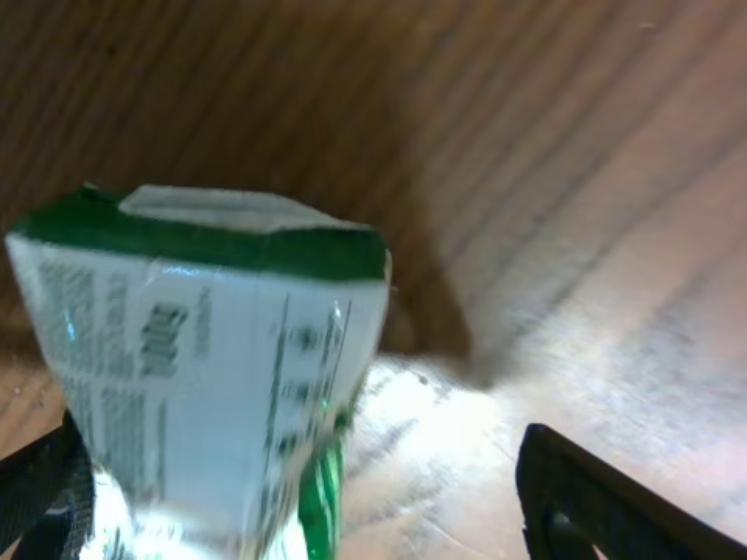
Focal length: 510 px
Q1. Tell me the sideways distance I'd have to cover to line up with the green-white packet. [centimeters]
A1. 1.3 to the left

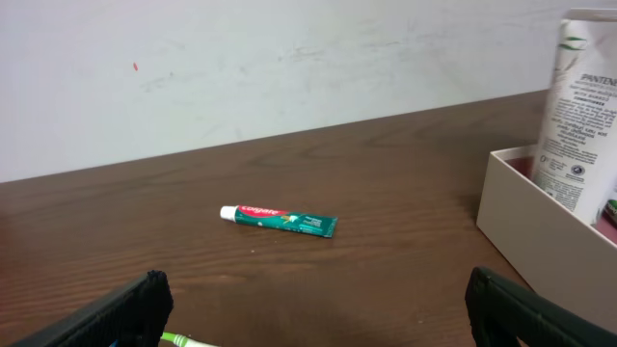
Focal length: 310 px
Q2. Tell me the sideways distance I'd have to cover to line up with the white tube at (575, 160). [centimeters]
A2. 18.7 to the right

